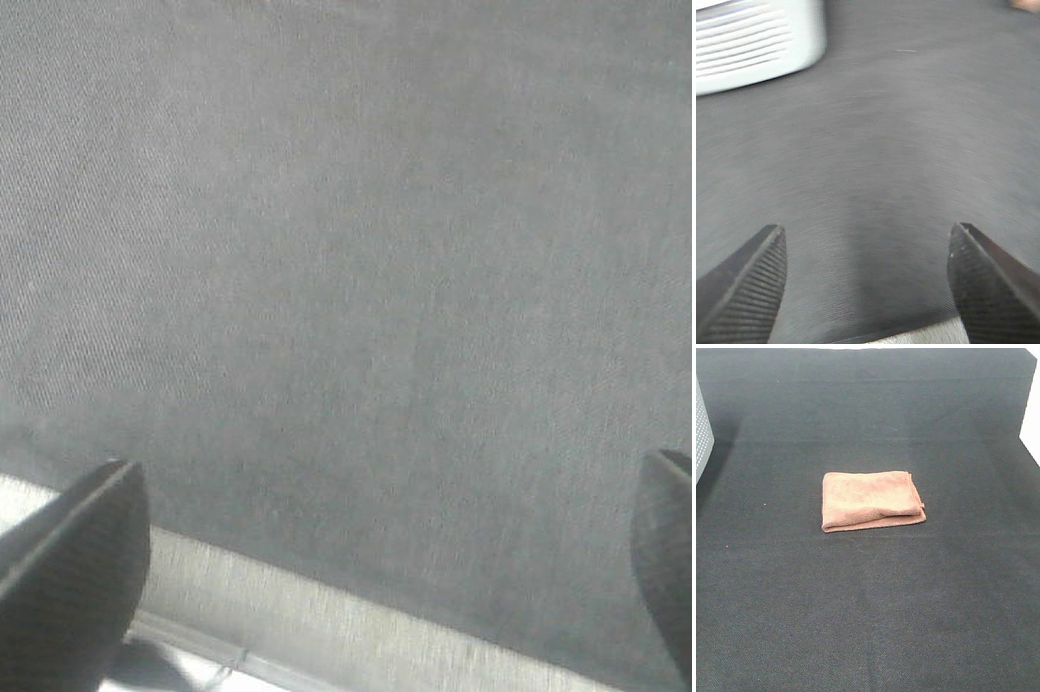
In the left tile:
What's the distance from my viewpoint to the spot at pixel (545, 601)? Give it in millimeters.
Answer:
Around 297 millimetres.
Quick one: depth of the spot at pixel (439, 630)? Give it in millimeters.
Answer:
It's about 296 millimetres away.
Find the depth of the spot at pixel (646, 277). Give it in millimeters.
Answer:
336 millimetres.
What's the distance between the spot at pixel (155, 382) and the spot at pixel (646, 277)? Give it in millimeters.
Answer:
Straight line: 238 millimetres.
distance from camera to the spot at pixel (272, 442)? Give it in millimeters.
Answer:
332 millimetres.
